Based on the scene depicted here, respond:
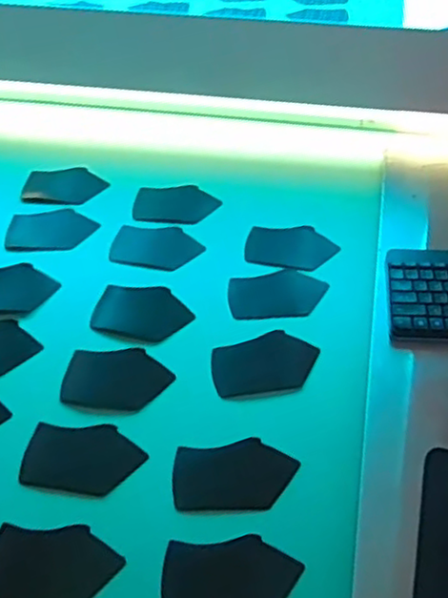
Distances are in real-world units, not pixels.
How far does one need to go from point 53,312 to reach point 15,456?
200 millimetres

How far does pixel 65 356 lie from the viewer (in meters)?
0.859

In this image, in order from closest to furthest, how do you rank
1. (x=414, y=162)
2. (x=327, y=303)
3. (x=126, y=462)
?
1. (x=126, y=462)
2. (x=327, y=303)
3. (x=414, y=162)

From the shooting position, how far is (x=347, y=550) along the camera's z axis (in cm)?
67.3

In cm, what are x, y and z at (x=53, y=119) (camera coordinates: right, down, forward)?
(-30.5, -33.1, 122.6)

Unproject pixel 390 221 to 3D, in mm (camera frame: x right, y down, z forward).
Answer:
(246, -115, 955)

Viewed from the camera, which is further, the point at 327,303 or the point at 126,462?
the point at 327,303

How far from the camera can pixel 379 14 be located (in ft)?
4.511

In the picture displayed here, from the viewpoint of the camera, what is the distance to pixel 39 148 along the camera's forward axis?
1163mm

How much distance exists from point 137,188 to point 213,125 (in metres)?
0.201

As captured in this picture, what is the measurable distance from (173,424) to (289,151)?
0.524 metres

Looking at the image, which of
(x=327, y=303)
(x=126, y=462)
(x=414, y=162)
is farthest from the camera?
(x=414, y=162)

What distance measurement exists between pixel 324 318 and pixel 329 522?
10.49 inches

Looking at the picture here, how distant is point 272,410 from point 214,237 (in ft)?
0.983

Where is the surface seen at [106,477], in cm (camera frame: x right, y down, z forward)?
(-12.2, 18.7, 75.5)

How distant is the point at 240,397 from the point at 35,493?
0.793 ft

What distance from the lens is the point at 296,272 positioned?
3.058 feet

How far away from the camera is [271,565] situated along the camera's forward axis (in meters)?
0.682

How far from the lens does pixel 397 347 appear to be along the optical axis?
791 millimetres

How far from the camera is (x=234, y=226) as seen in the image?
0.994 metres

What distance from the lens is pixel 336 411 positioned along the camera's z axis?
2.514 ft

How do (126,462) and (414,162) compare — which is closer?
(126,462)
